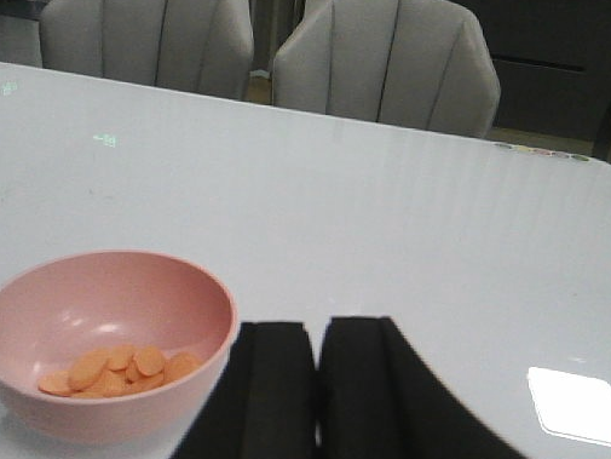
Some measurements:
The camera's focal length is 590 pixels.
Operator: How far back from the lens is the spot at (177, 187)? (Unit: inches) Round it. Use a full sentence.
Robot: The distance between the lens and the spot at (177, 187) is 24 inches.
Operator: depth from camera for the spot at (200, 262)
(Unit: inches) Round it. Use a full sentence.
Robot: The spot at (200, 262) is at a depth of 19 inches.
Operator: Give me the depth of the spot at (180, 3). (Unit: inches) Round it. Use a full sentence.
Robot: In camera coordinates, the spot at (180, 3) has a depth of 52 inches.
Operator: Is the spot at (555, 193) or is the spot at (433, 82) the farther one from the camera? Use a full sentence.
Robot: Measured from the camera, the farther of the spot at (555, 193) and the spot at (433, 82) is the spot at (433, 82).
Operator: distance from the spot at (200, 262) to the spot at (433, 82)? (Unit: inches) Round it. Use a full sentence.
Robot: The estimated distance from the spot at (433, 82) to the spot at (200, 262) is 35 inches.
